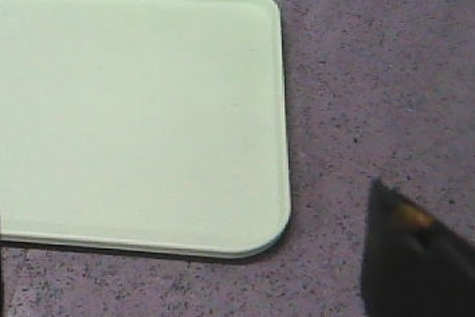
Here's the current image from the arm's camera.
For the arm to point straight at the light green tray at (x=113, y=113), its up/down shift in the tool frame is 11.3 cm down.
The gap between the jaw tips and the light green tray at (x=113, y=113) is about 32.9 cm.
